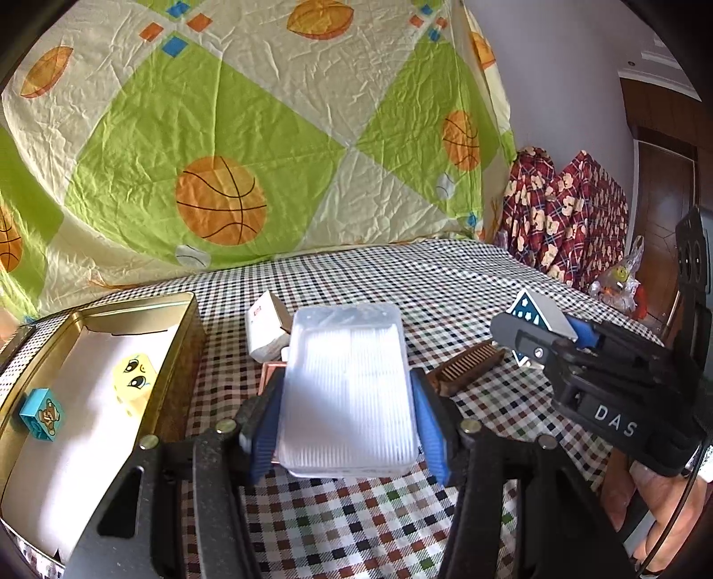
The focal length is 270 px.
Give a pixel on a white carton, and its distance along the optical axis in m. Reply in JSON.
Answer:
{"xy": [265, 328], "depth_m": 0.237}

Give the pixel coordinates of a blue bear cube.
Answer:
(43, 414)

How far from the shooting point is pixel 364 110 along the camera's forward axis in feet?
1.375

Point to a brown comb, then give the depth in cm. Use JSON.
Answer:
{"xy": [468, 365], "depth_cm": 21.7}

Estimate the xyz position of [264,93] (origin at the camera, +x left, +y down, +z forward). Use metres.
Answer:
(0.140, -0.348, 0.334)

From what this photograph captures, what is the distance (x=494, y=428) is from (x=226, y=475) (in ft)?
0.603

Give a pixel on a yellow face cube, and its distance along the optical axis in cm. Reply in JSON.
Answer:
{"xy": [134, 383], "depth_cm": 15.0}

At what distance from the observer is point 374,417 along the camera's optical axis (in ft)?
0.318

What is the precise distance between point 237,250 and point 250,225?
52mm

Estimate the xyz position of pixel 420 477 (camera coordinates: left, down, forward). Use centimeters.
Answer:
(-4.4, 10.6, 13.9)

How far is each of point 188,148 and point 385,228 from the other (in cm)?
40.9

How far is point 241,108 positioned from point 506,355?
1.661 ft

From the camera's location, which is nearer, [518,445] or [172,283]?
[518,445]

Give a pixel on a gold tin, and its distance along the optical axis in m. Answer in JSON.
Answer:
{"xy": [178, 356], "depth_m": 0.182}

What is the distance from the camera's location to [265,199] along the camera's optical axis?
0.421 metres

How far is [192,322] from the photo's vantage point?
23.1 cm

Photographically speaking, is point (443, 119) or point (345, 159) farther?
point (443, 119)

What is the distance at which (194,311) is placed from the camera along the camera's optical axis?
9.44 inches

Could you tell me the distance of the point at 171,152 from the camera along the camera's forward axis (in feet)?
1.017

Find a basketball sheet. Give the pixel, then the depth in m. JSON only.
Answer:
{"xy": [268, 134], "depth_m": 0.372}

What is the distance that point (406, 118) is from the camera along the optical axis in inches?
18.04

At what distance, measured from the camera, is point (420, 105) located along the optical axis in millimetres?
456

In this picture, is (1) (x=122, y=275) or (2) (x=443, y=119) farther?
(2) (x=443, y=119)
